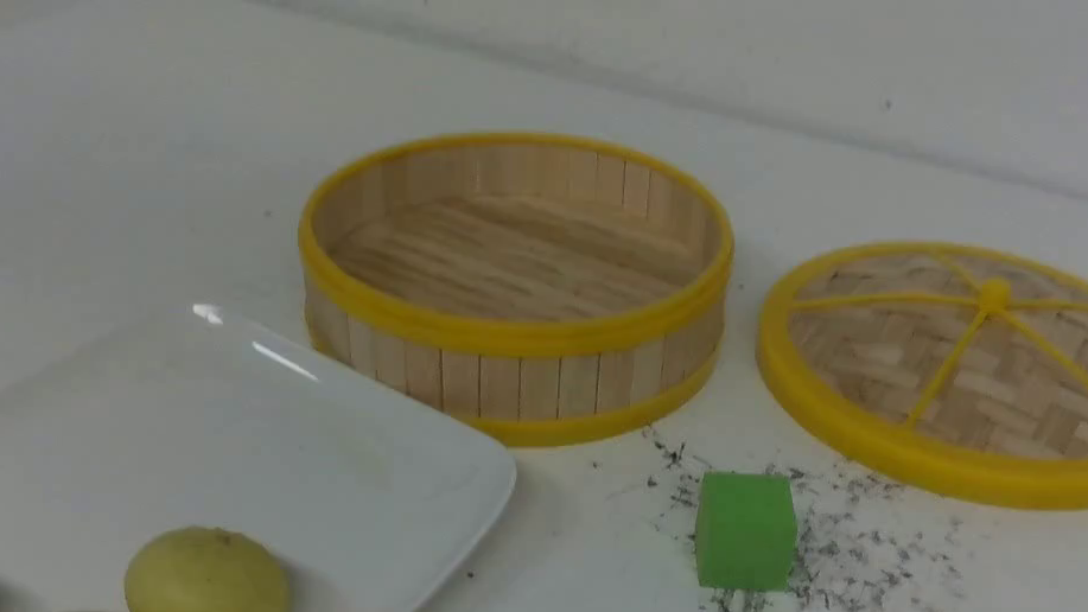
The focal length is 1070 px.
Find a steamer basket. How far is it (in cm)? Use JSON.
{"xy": [519, 253], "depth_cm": 59.9}
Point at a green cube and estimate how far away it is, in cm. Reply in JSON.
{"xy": [745, 517], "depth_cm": 41.5}
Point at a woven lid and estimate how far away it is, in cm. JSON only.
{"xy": [1030, 393], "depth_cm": 49.8}
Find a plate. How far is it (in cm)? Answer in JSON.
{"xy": [191, 425], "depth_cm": 49.7}
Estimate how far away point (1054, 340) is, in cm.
52.3
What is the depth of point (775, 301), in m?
0.577
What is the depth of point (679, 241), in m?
0.599
